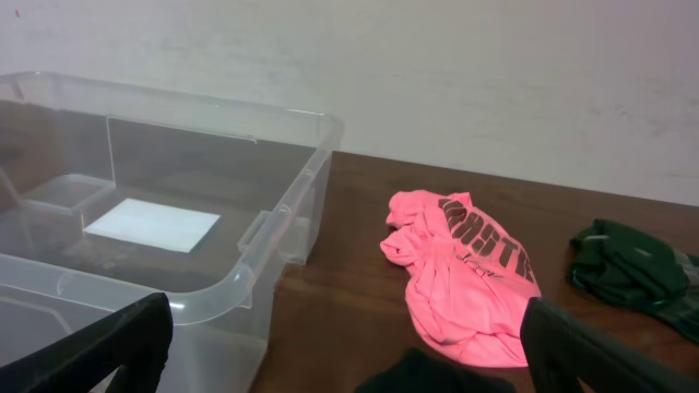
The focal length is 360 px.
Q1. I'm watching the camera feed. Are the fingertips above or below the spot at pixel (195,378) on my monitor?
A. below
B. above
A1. B. above

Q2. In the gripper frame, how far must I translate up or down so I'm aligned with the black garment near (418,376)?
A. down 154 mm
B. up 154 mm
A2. A. down 154 mm

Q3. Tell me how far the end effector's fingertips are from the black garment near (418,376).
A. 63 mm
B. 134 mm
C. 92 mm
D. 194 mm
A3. D. 194 mm

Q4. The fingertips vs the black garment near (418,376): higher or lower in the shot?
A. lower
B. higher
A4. B. higher

